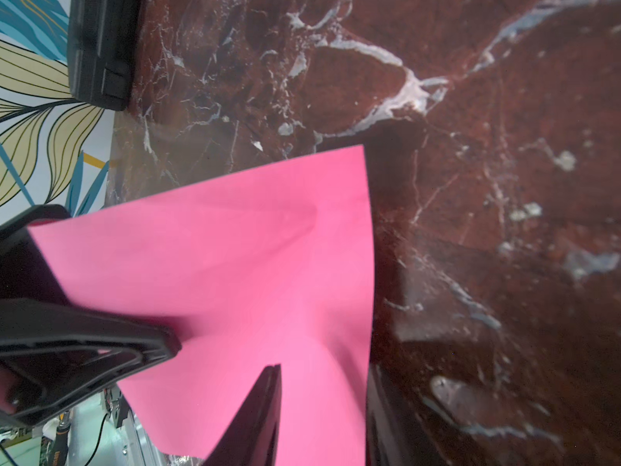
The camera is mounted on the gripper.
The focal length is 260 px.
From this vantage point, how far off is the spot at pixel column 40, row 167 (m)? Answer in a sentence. The depth of the spot at pixel column 40, row 167 is 0.505 meters.
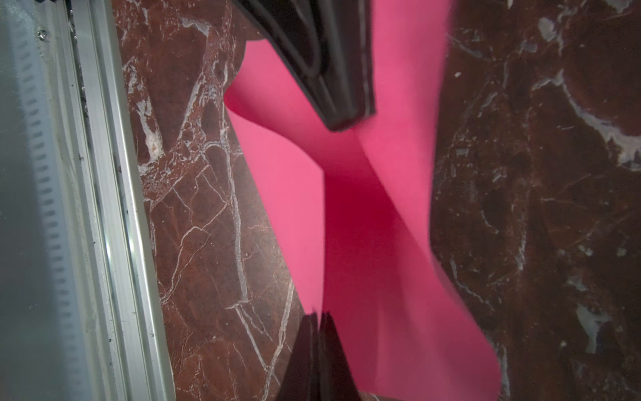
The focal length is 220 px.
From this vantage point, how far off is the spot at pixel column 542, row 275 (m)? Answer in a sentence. The depth of the spot at pixel column 542, row 275 is 0.132 meters.
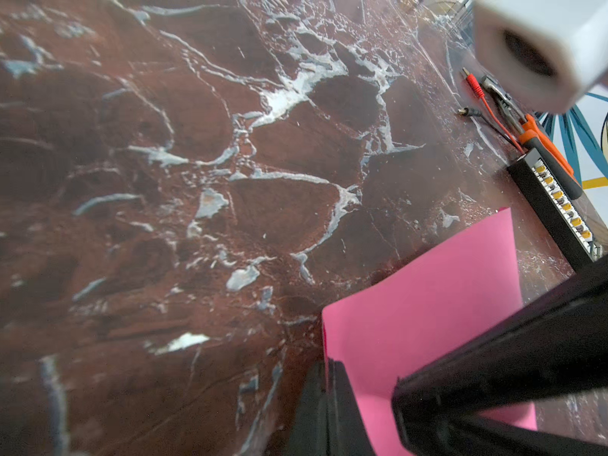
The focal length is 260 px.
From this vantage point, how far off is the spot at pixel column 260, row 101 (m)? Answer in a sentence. The depth of the spot at pixel column 260, row 101 is 0.143 meters.
